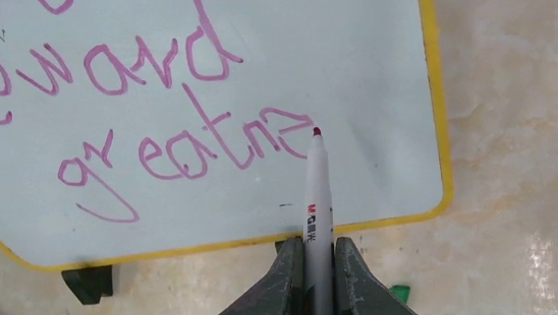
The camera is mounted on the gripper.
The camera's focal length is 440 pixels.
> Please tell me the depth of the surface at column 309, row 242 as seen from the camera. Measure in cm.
Approx. 13.1 cm
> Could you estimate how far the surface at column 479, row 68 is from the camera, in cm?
Approx. 26.9 cm
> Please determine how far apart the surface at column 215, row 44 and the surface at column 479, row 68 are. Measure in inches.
Approx. 6.7 in
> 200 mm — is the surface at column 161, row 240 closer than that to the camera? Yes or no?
No
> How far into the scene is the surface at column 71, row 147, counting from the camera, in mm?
Approx. 252 mm
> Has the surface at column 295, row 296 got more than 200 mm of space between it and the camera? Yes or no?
No
